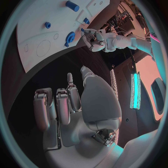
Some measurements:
Q: Which is at a greater distance from the camera, the spot at (x=57, y=36) or the gear @ (x=71, y=36)?
A: gear @ (x=71, y=36)
Q: how far behind the spot at (x=50, y=54), depth-wise, is the spot at (x=56, y=54) (centimetres)? Round it.
A: 7
Q: Let me know the depth of the spot at (x=44, y=54). Answer in centimetres. Round it.
A: 15
